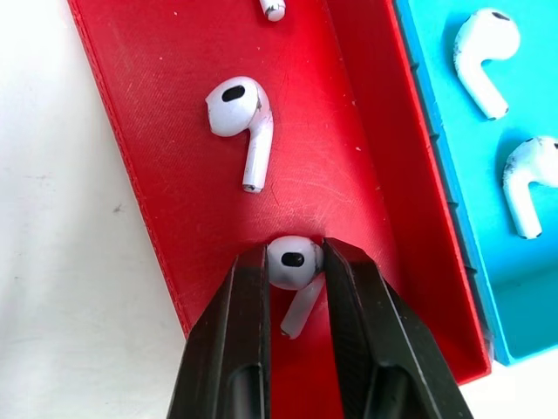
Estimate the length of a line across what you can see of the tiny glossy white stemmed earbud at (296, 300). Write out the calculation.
Real size ≈ 3.2 cm
Opposite edges: (294, 235), (298, 336)
Size in pixels = √((298 - 294)² + (336 - 235)²) = 101 px
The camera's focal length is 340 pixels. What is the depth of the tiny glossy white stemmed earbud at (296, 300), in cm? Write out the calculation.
Distance from the camera = focal length × real size / size in pixels = 340 × 3.2 / 101 = 10.8 cm
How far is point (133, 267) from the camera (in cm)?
10.6
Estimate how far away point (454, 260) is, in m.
0.092
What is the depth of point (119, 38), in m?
0.103
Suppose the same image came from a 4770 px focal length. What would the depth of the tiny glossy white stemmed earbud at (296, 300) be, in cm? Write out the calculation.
Distance from the camera = focal length × real size / size in pixels = 4770 × 3.2 / 101 = 151.1 cm
